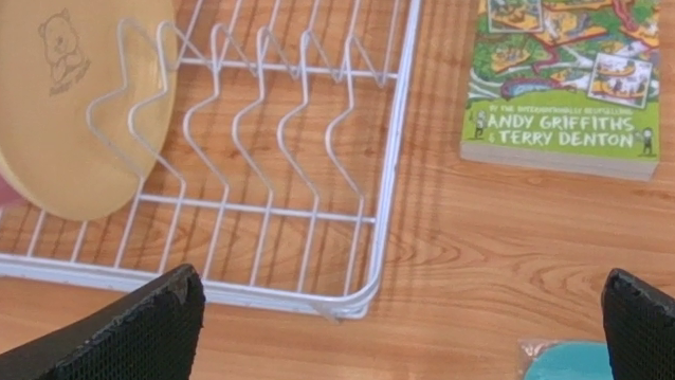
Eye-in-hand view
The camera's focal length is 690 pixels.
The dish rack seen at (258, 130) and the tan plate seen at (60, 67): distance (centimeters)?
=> approx. 13.9cm
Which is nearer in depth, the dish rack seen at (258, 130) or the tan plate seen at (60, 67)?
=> the tan plate
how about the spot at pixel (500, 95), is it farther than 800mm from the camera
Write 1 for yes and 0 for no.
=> 0
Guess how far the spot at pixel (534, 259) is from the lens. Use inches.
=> approx. 17.3in
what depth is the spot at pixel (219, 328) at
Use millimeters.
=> approx. 447mm
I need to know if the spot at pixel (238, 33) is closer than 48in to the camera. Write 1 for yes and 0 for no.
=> 1
